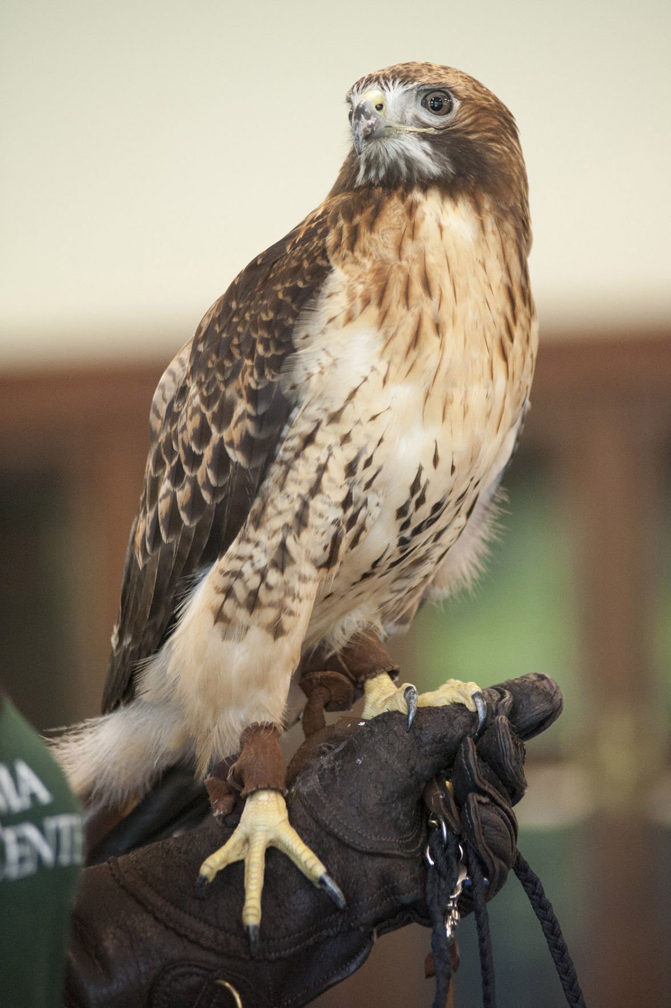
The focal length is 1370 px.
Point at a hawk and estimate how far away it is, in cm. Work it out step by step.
Position in the image: (323, 456)
Edge pixels: (203, 873), (480, 87)
Apparent size = √((480 - 203)² + (873 - 87)²) = 833 px
Real size ≈ 42.4 cm
Distance from the camera = focal length · real size / apparent size = 1370 · 42.4 / 833 = 69.7 cm
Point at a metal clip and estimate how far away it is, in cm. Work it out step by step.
Position in the image: (454, 900)
Edge pixels: (447, 940), (460, 845)
Apparent size = √((460 - 447)² + (940 - 845)²) = 96 px
Real size ≈ 4.7 cm
Distance from the camera = focal length · real size / apparent size = 1370 · 4.7 / 96 = 67.1 cm
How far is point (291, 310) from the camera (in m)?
0.69
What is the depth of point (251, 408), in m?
0.70
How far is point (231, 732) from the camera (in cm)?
71.7
